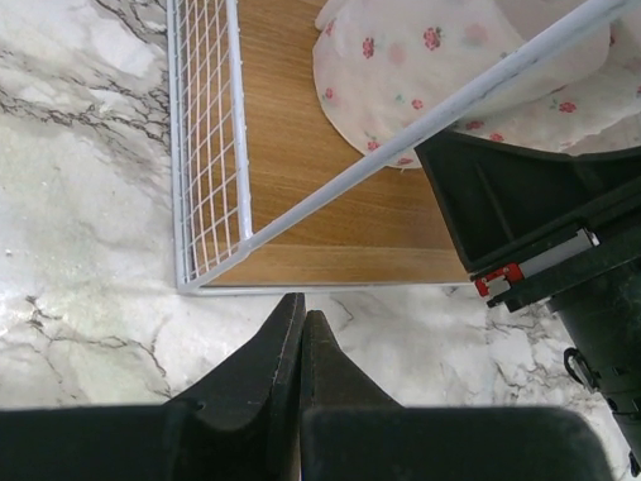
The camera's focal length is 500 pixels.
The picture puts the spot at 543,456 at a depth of 31 millimetres.
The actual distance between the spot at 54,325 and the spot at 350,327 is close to 148 millimetres.
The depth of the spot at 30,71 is 227 millimetres.
